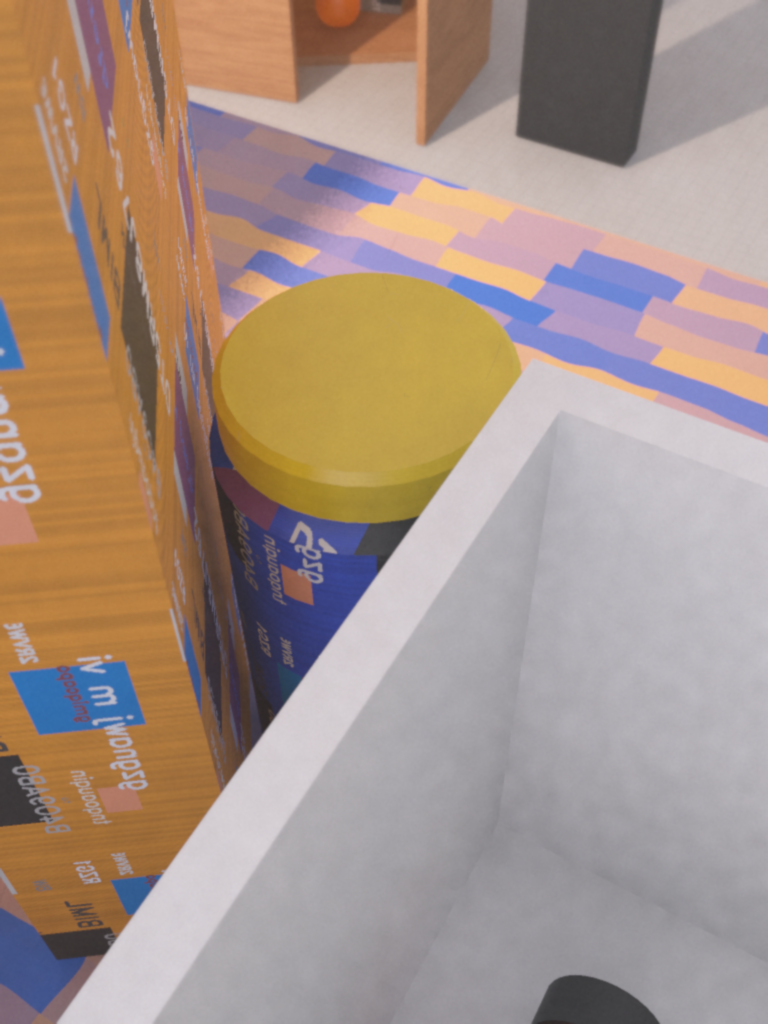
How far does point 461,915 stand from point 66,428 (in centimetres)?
20.6

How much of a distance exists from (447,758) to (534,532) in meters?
0.049

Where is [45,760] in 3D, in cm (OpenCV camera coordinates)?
(-6.7, 4.9, 22.4)

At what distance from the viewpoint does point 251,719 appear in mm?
353

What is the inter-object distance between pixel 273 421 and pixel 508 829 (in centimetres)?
15.7

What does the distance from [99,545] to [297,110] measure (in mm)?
1706

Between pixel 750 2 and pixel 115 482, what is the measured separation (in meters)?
2.120

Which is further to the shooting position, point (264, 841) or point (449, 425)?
point (449, 425)

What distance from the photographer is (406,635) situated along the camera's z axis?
0.553 ft

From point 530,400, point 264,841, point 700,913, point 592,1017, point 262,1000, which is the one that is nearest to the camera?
point 264,841

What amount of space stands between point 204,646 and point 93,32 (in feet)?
0.400

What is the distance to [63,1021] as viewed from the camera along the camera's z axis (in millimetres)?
134

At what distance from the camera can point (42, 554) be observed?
0.578 feet

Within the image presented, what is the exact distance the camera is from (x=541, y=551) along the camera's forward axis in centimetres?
22.9

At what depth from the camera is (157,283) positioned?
0.212 meters

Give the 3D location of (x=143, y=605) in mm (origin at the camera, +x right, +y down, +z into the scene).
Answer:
(-40, 16, 189)

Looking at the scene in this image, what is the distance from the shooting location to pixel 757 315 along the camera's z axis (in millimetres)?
474

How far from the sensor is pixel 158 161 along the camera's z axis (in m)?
0.233

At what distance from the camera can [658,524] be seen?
20.6cm

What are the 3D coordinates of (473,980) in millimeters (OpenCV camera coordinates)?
(24, 123, 298)

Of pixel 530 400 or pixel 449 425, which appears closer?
pixel 530 400

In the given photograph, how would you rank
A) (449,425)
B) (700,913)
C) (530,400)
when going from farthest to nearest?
(700,913), (449,425), (530,400)

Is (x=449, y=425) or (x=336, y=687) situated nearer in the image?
(x=336, y=687)
